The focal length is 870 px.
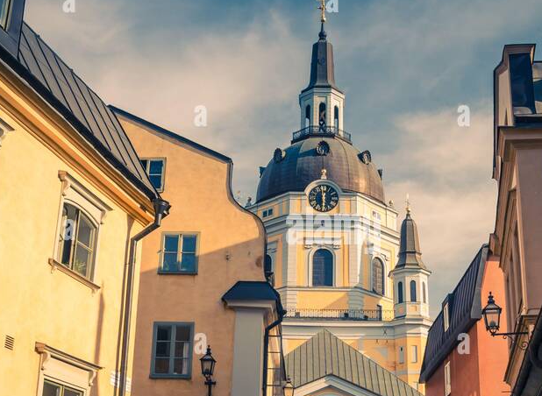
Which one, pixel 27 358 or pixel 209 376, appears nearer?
pixel 27 358

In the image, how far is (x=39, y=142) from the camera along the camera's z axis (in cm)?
1263

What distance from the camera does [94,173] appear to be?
14.1 m

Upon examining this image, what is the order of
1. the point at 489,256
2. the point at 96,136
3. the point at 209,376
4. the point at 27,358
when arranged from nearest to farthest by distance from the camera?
1. the point at 27,358
2. the point at 96,136
3. the point at 209,376
4. the point at 489,256

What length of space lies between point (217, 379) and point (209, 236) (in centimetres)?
359

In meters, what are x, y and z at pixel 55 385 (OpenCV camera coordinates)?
(-3.12, 2.72, 12.63)

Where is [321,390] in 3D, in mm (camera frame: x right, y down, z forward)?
(2588, 9902, 43866)

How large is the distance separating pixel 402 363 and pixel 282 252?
482 inches

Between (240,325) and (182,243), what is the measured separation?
254cm

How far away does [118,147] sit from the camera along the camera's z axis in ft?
51.5

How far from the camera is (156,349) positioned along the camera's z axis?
20532 millimetres

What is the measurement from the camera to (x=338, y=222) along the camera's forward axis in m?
66.8

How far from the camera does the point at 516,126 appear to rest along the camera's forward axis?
53.4 feet

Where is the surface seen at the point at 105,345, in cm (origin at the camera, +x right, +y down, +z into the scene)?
(-271, 244, 1434)

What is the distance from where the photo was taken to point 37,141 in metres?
12.6

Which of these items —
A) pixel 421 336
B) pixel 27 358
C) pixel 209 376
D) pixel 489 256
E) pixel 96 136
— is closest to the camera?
pixel 27 358

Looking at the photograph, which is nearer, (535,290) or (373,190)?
(535,290)

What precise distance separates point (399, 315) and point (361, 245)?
20.4ft

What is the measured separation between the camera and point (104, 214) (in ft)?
47.8

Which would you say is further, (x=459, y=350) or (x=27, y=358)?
(x=459, y=350)

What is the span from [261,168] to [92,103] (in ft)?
193

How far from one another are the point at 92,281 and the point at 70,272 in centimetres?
82

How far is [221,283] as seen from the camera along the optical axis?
21.0 metres
